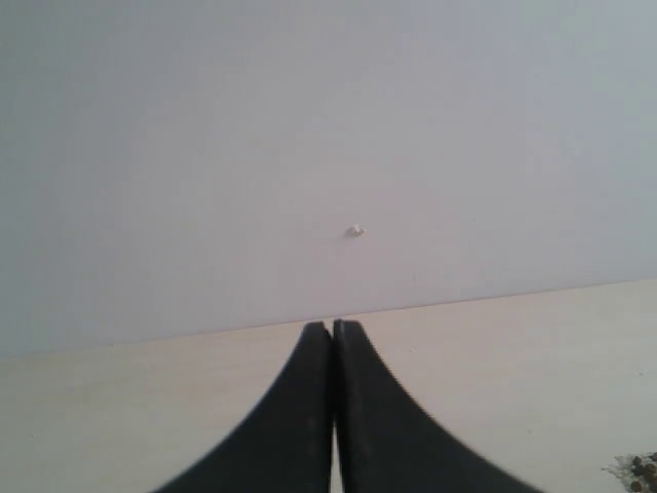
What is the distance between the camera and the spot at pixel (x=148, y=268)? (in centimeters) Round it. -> roughly 65 cm
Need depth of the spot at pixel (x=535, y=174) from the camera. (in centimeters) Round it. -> roughly 68 cm
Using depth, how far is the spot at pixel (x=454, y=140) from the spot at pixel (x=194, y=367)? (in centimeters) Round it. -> roughly 43 cm
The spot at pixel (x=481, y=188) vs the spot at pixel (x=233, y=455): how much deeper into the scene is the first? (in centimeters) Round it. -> roughly 61 cm
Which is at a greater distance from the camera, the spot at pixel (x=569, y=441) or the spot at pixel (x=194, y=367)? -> the spot at pixel (x=194, y=367)
